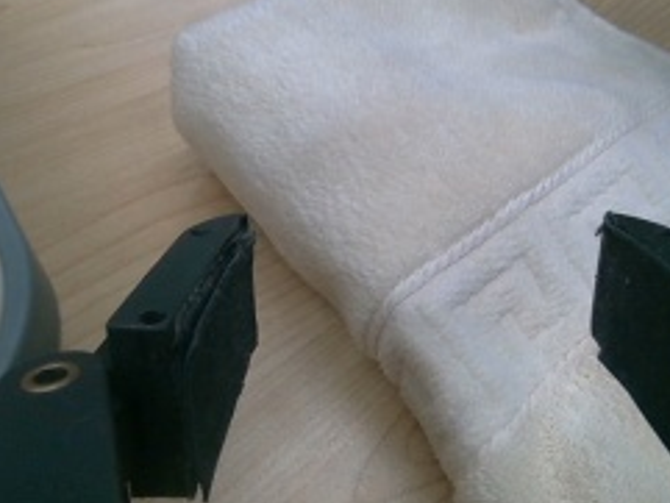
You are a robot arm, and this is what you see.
When you look at this photo, can you tell me which of the two, the spot at pixel 26,396 or the spot at pixel 499,95, is positioned farther away from the camera that took it?
Answer: the spot at pixel 499,95
From the camera, how far is the spot at pixel 579,423? No need to be exact. Say it as you would aloud.
Answer: six inches
Checking: how far is the spot at pixel 579,423 from the spot at pixel 557,145? No need to be exact. Say it as you would aloud.
Answer: three inches
Which is nearer to the camera, would you say: the spot at pixel 362,182 or the spot at pixel 635,357?
Answer: the spot at pixel 635,357
For this image, determine the depth of the spot at pixel 557,145. No need to be exact. Say it as you would aloud.
Answer: seven inches
